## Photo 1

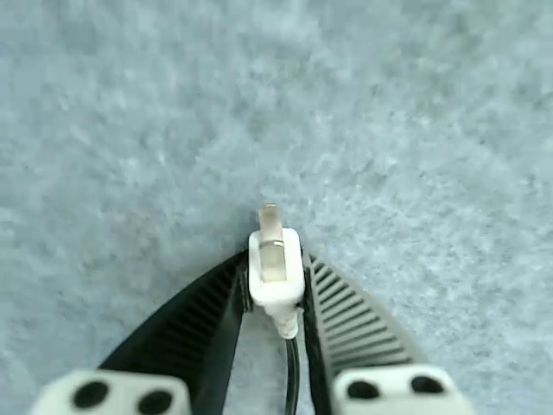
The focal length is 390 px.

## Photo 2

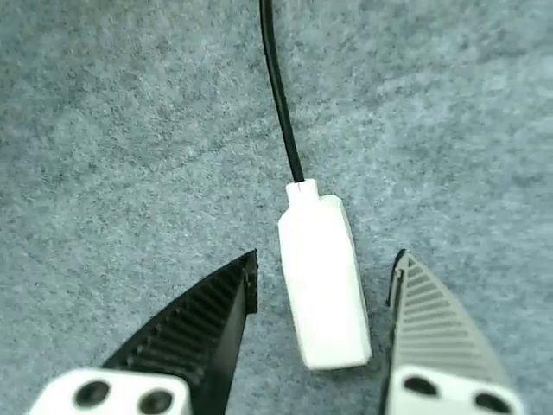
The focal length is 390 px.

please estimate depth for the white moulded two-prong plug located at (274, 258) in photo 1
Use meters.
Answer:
0.105 meters
